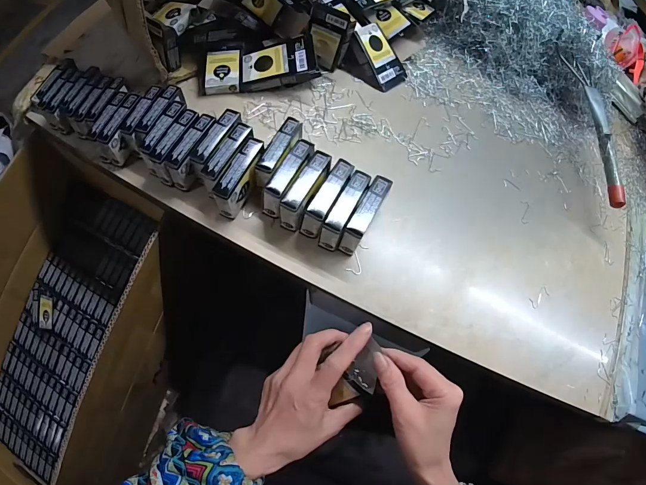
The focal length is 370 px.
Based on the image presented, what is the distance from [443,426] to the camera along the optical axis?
0.884 feet

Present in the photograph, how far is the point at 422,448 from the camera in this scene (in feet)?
0.870

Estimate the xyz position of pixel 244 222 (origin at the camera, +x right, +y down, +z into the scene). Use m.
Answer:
(-0.085, -0.022, 0.393)

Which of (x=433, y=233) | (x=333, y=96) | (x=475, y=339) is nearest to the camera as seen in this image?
(x=475, y=339)

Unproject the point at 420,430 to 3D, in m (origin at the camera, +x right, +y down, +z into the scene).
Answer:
(0.077, 0.155, 0.267)

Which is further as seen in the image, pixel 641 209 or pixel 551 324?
pixel 641 209

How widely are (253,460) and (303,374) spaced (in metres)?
0.097

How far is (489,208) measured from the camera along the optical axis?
44.2 centimetres

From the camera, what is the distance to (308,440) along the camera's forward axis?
29.7 centimetres

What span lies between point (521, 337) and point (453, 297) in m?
0.103

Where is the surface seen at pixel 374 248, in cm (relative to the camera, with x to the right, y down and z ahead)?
(5.7, 0.6, 40.2)

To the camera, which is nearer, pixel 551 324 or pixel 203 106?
pixel 551 324

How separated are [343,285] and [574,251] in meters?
0.340

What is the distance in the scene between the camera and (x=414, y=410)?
27.4 cm

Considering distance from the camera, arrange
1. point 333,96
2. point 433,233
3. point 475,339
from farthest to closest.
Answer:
point 333,96 > point 433,233 > point 475,339

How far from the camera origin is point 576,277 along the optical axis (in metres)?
0.421

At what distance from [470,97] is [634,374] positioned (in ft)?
1.654

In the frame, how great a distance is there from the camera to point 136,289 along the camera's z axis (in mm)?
412

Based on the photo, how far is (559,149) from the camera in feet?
1.639

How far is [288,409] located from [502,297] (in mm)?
278

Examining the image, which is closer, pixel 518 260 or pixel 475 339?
pixel 475 339

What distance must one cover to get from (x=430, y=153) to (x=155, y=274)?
39.9 centimetres

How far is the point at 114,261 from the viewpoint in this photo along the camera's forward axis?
24.38 inches
